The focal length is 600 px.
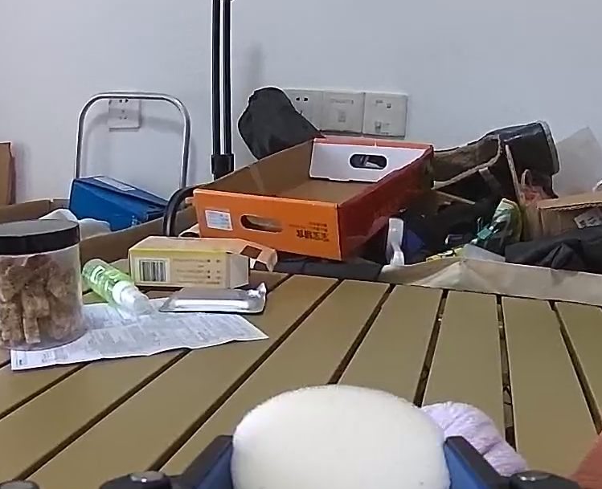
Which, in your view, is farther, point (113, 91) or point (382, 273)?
point (113, 91)

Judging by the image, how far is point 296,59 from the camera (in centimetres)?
124.0

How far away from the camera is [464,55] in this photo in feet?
3.760

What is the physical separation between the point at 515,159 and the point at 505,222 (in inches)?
8.62

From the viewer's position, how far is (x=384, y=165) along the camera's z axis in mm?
1010

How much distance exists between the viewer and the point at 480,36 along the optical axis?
113.1 cm

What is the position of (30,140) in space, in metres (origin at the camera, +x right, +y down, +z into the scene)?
(-0.700, -0.281, 1.435)

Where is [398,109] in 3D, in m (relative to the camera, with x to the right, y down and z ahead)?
(0.196, -0.279, 1.203)

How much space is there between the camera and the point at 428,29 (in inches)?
45.55

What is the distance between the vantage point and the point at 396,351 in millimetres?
474

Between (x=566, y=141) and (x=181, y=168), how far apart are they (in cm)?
81.0

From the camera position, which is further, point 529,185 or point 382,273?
point 529,185

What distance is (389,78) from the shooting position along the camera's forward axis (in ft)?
3.922

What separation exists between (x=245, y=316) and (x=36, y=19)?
1.239 metres

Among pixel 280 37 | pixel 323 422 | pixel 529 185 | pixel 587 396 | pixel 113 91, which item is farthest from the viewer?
pixel 113 91

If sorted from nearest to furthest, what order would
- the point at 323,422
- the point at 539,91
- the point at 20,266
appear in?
the point at 323,422 → the point at 20,266 → the point at 539,91

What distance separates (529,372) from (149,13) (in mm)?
1209

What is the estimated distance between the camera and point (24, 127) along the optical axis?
1.434 meters

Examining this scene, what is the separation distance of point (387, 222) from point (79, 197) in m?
0.739

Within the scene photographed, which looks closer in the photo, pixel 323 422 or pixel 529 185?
pixel 323 422

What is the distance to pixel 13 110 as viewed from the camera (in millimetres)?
1435

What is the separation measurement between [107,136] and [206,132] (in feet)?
0.876

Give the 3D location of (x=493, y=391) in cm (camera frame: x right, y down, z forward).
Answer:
(13.4, 10.1, 39.5)
